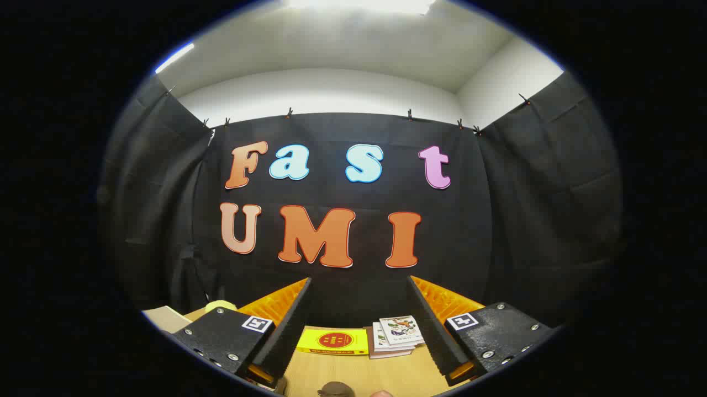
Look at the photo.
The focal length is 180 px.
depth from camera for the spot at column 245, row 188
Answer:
86.5 centimeters
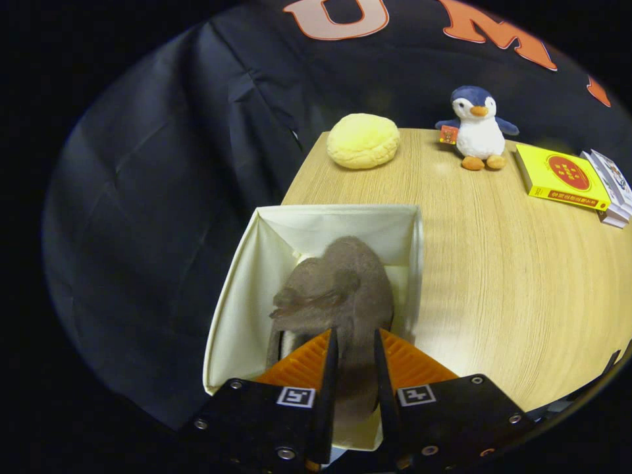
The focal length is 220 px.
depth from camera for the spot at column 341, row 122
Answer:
40.6 centimeters
